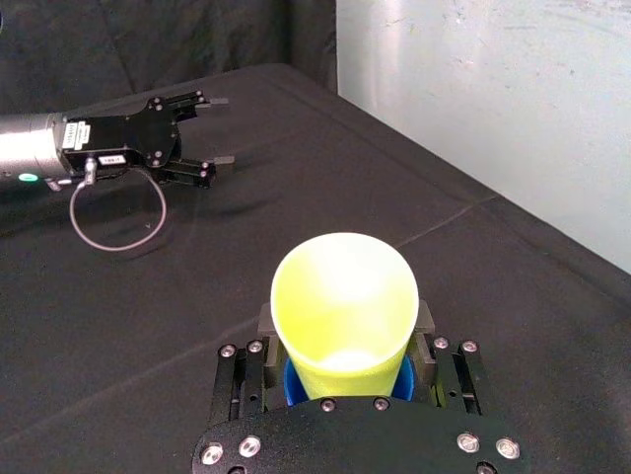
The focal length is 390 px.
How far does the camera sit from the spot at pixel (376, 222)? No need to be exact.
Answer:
Close to 419 millimetres.
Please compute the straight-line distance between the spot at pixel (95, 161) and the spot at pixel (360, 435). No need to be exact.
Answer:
Around 341 millimetres.
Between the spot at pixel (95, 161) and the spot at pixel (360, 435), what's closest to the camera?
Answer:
Closer: the spot at pixel (360, 435)
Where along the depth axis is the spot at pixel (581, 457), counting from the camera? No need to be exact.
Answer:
I'd estimate 242 millimetres.
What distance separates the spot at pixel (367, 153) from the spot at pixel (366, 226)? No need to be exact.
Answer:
They're about 150 millimetres apart.
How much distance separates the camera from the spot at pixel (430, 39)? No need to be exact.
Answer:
I'd estimate 801 millimetres.
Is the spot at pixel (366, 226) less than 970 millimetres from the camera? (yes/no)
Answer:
yes
